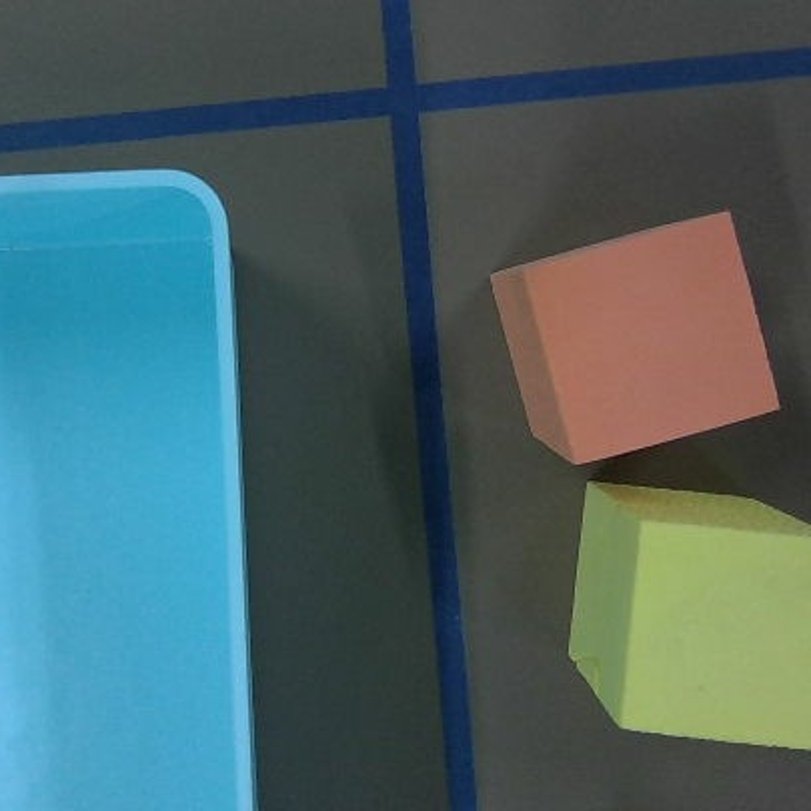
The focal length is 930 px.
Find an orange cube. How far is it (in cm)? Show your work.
Location: (633, 335)
Edge pixels: (515, 373), (753, 310)
Apparent span = sqrt((753 - 515)^2 + (373 - 310)^2) = 246 px
Physical span: about 7.6 cm
Depth = focal length * physical span / apparent span = 930 * 7.6 / 246 = 28.7 cm
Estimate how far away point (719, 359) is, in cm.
27.2
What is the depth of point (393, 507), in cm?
33.6
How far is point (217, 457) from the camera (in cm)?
33.6
